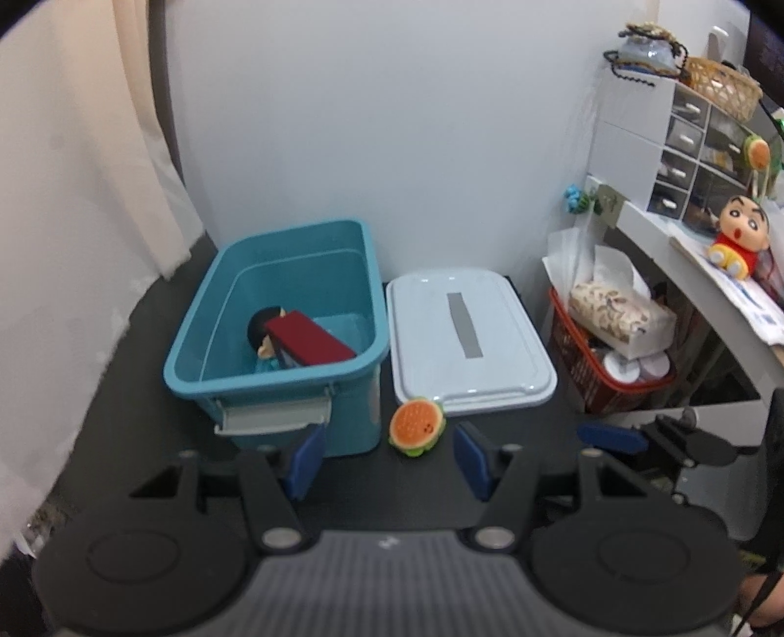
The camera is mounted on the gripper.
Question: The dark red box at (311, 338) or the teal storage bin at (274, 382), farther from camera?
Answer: the dark red box

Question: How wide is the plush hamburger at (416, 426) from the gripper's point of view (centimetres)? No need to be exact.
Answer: 5 cm

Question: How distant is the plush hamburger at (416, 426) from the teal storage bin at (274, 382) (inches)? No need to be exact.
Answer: 7 in

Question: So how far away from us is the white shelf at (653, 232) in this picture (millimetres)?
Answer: 326 mm

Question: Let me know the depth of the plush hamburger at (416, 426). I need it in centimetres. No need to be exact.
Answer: 36 cm

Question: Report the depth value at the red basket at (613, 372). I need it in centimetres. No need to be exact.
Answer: 37 cm

